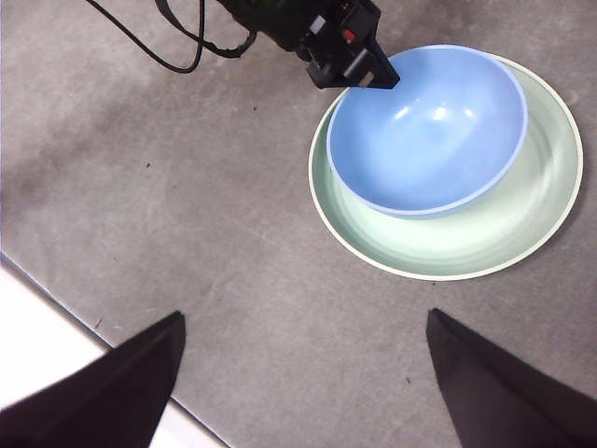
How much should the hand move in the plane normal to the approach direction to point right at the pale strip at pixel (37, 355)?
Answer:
left: 23.7 centimetres, down: 17.2 centimetres
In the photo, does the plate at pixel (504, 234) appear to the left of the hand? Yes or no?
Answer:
no
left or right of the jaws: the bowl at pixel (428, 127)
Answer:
right
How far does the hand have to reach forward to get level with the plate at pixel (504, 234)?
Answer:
roughly 18.2 centimetres
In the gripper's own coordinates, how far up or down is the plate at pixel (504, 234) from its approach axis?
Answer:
down: 4.8 centimetres
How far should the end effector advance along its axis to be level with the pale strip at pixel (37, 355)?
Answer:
roughly 20.2 centimetres
